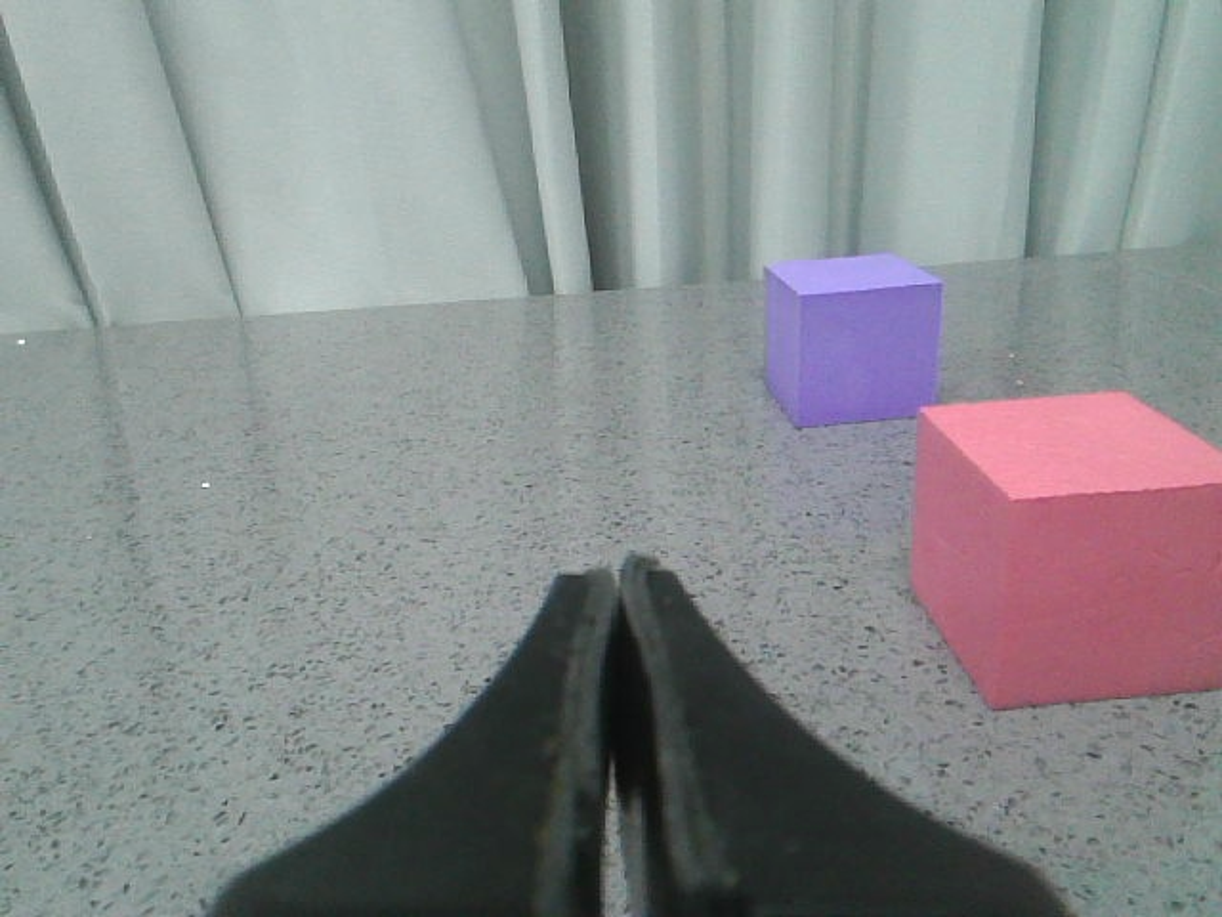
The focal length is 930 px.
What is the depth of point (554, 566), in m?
0.31
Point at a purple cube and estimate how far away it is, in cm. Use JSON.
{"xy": [854, 323], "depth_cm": 38.9}
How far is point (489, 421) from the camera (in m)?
0.44
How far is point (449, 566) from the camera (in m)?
0.31
